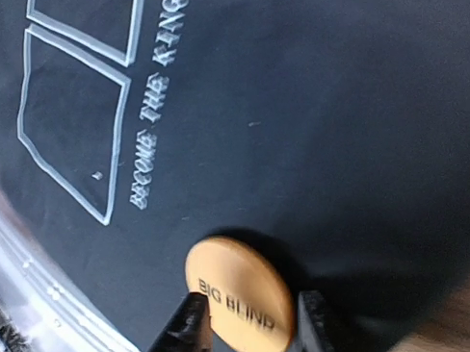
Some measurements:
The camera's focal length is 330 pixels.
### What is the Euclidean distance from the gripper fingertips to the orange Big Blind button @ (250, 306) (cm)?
0.1 cm.

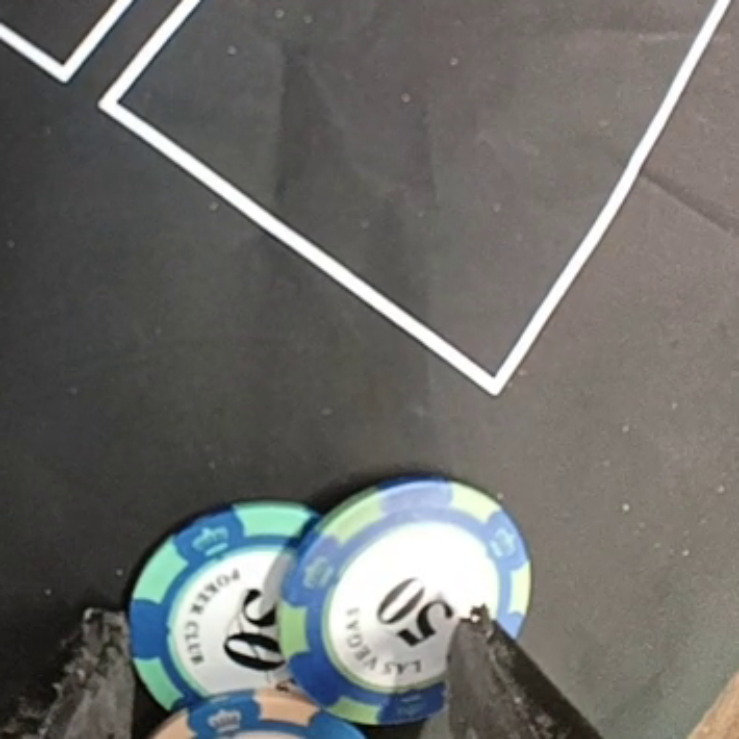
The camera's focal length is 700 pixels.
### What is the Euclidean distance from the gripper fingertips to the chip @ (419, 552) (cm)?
2.5 cm.

